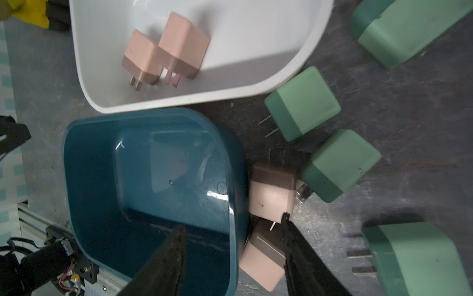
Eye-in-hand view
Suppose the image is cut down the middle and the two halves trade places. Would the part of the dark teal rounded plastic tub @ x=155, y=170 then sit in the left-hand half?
no
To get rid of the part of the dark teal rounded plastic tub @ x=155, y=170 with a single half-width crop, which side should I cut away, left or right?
left
